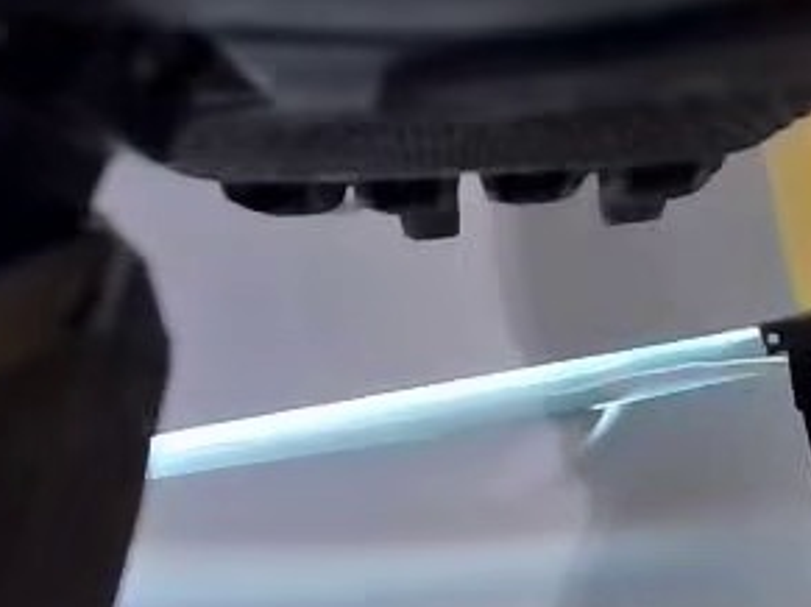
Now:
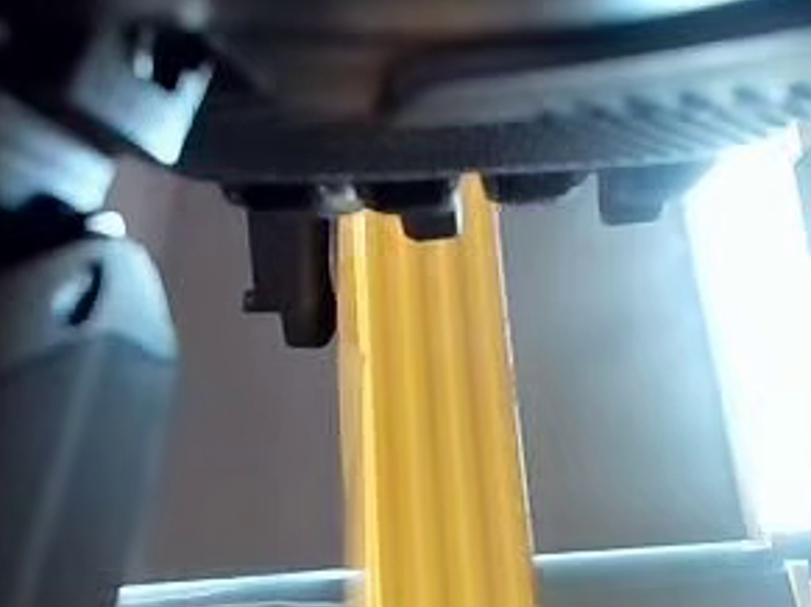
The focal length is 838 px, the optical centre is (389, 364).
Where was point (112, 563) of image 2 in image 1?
on the gripper
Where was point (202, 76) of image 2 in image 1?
on the gripper
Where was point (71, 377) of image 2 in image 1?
on the gripper
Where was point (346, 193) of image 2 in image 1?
on the gripper
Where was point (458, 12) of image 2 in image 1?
on the gripper
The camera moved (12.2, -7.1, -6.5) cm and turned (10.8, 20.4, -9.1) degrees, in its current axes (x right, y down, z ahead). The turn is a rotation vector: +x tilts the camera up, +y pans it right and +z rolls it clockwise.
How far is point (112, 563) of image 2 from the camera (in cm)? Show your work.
In image 1: it moves with the camera, so can't triangulate
Depth by eye ≈ 6.5 cm
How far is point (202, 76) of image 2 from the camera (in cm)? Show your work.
In image 1: it moves with the camera, so can't triangulate
Depth by eye ≈ 6.0 cm
